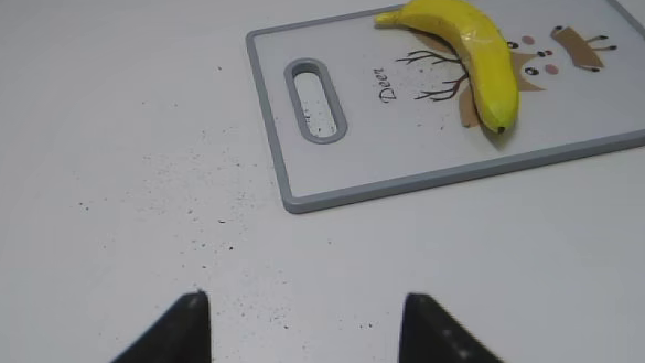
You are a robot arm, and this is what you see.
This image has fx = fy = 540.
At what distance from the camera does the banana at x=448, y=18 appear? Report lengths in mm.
About 480 mm.

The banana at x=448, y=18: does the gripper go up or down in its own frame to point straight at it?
Up.

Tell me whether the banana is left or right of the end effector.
Right.

